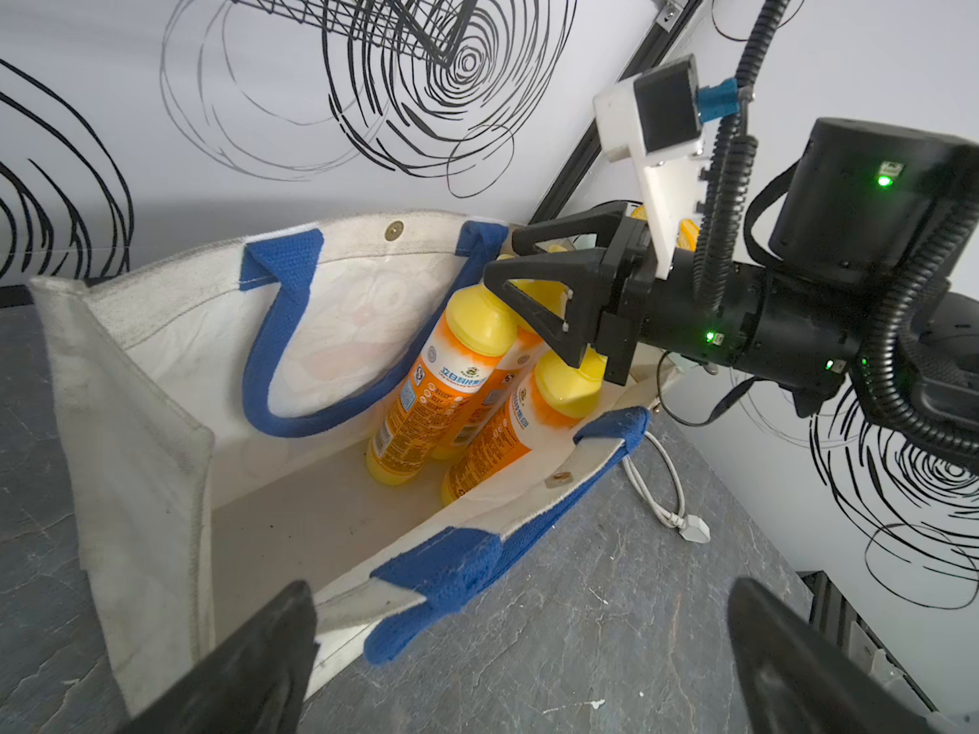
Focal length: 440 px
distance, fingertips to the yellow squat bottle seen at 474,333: 8 inches
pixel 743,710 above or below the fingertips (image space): below
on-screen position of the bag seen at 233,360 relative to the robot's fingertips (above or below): above
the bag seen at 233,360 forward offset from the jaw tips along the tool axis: 6 inches
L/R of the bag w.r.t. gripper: left
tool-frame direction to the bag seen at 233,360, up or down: down
